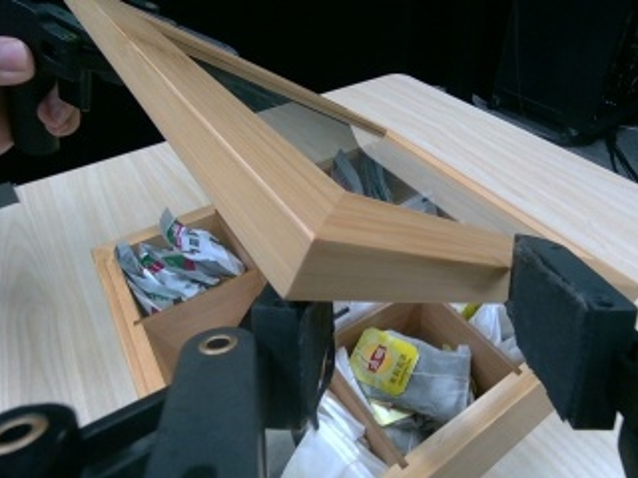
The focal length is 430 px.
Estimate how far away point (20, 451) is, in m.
0.049
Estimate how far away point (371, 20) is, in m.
1.308
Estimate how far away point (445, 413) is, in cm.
21.2
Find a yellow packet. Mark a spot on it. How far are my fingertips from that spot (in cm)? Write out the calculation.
Where the fingertips would meet: pixel (418, 263), depth ≈ 11.2 cm
Yellow packet: pixel (383, 361), depth ≈ 22.4 cm
Ahead = object depth - fingertip depth = 22.4 - 11.2 = 11.2 cm
Right of the fingertips ≈ -0.9 cm
Down from the fingertips ≈ 5.7 cm
Distance = √(ahead² + right² + down²) = √(11.2² + (-0.9)² + 5.7²) = 12.6 cm
